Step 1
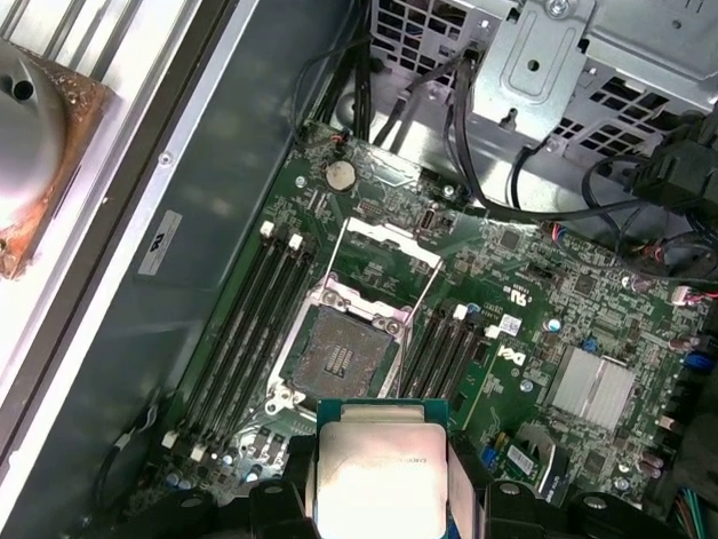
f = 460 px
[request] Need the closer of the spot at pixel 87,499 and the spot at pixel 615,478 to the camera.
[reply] The spot at pixel 87,499
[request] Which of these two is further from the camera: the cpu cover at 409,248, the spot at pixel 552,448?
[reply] The cpu cover at 409,248
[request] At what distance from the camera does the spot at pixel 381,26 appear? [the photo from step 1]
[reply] 0.290 meters
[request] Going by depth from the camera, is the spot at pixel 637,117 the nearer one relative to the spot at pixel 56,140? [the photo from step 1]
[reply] Yes
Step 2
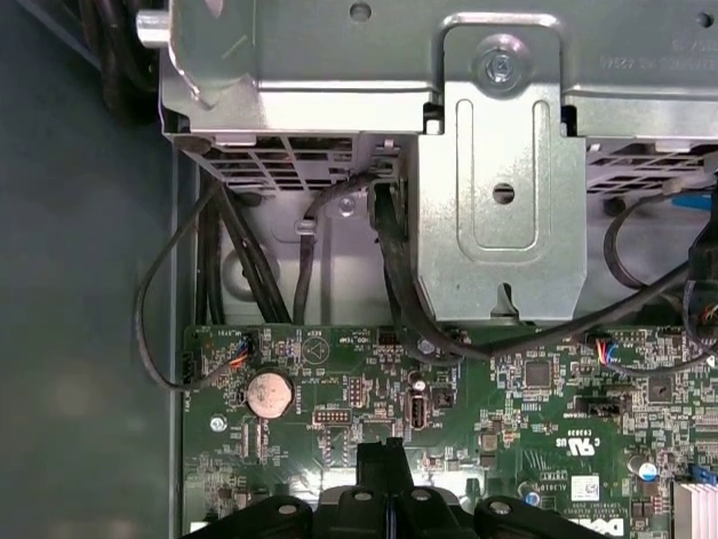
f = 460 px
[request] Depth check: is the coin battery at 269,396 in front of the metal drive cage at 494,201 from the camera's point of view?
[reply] No
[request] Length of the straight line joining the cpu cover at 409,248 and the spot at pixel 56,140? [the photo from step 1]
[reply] 0.257 meters
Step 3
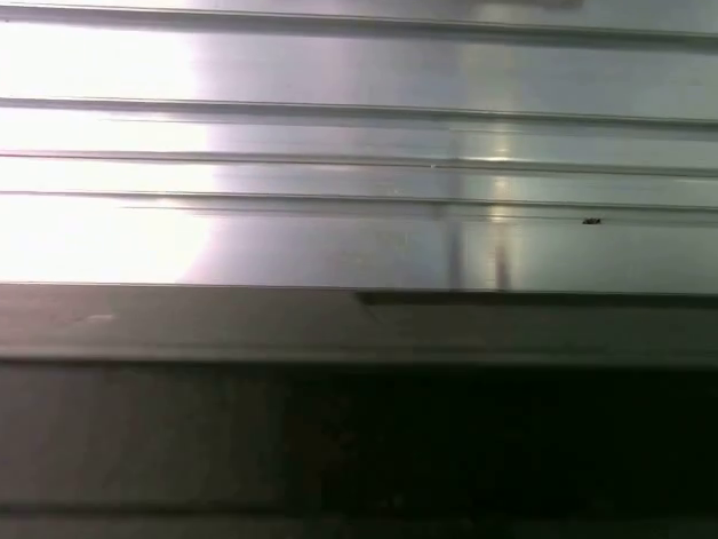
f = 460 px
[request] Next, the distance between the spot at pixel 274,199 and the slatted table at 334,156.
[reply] 0.033 meters
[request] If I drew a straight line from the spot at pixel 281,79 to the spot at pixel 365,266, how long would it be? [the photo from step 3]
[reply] 0.090 meters
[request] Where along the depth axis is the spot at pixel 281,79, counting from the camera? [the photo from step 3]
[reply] 0.199 meters
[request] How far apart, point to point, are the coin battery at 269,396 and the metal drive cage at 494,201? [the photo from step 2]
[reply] 0.129 meters
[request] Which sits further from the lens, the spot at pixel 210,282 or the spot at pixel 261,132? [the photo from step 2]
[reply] The spot at pixel 210,282
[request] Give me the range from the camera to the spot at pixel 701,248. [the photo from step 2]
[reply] 0.162 meters
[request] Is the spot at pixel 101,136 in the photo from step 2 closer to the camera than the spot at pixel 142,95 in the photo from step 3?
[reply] Yes
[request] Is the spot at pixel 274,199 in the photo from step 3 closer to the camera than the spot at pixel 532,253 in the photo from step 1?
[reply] Yes
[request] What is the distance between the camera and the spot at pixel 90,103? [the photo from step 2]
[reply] 0.136 meters
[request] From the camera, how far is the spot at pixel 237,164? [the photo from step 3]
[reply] 0.203 meters
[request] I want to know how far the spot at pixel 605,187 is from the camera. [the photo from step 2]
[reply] 0.201 meters
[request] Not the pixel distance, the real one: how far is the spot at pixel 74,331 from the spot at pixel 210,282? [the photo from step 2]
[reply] 0.093 meters
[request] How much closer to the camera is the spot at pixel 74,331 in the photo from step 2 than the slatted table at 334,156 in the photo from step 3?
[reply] 0.076 meters
